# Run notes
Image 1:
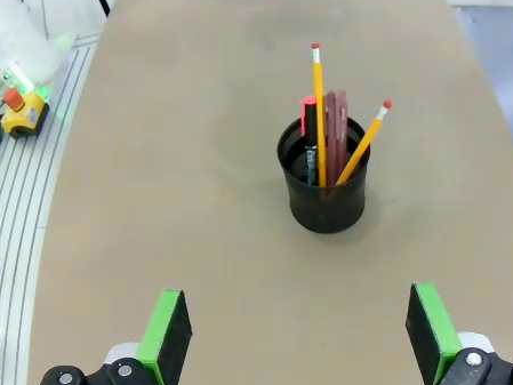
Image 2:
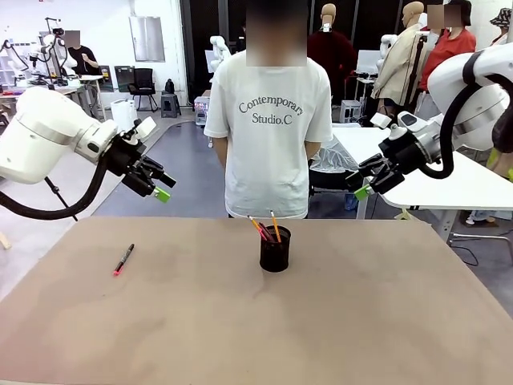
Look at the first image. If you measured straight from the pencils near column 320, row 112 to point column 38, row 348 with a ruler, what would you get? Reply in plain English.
distance from the pencils near column 320, row 112 to point column 38, row 348 is roughly 40.7cm
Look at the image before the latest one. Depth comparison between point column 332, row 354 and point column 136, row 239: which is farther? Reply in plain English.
Ranking point column 332, row 354 and point column 136, row 239 by depth, the farther comes out as point column 136, row 239.
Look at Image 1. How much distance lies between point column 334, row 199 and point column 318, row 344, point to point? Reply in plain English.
Between point column 334, row 199 and point column 318, row 344, the distance is 13.9cm.
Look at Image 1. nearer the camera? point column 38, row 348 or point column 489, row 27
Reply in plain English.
Of point column 38, row 348 and point column 489, row 27, the one in front from the camera's view is point column 38, row 348.
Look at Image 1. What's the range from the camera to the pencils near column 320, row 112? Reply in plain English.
Measured from the camera, the pencils near column 320, row 112 is 36.3cm away.
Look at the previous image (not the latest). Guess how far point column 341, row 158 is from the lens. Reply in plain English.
The z-distance from the camera to point column 341, row 158 is 38.9cm.
